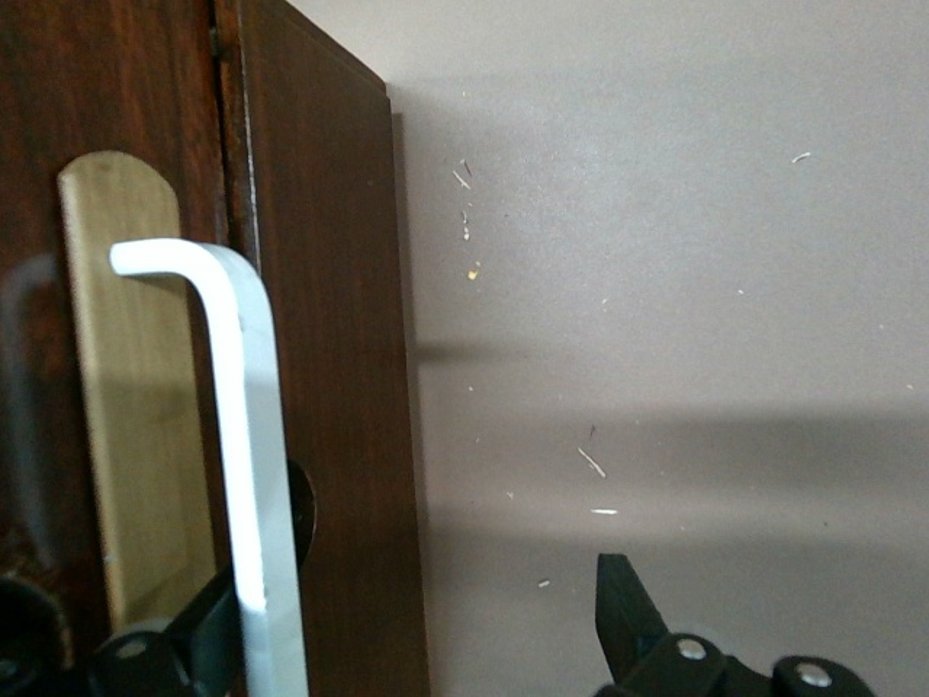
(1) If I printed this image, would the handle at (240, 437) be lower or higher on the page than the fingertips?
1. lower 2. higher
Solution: 2
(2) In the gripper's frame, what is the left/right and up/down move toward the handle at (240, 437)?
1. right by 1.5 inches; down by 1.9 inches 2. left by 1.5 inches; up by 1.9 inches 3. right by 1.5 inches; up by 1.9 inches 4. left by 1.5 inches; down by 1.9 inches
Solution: 2
